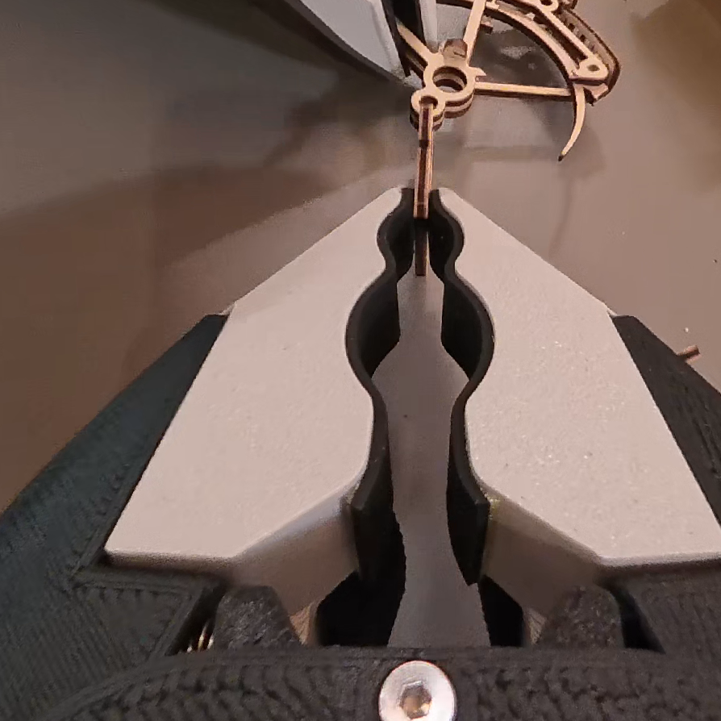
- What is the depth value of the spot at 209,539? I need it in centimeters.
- around 7.2 centimeters
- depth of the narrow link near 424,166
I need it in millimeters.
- around 143 millimeters
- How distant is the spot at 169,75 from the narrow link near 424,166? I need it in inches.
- around 3.4 inches
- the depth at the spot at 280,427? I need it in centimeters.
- around 8.3 centimeters
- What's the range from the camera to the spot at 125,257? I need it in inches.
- around 6.6 inches
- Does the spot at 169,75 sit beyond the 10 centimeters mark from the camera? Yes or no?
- yes
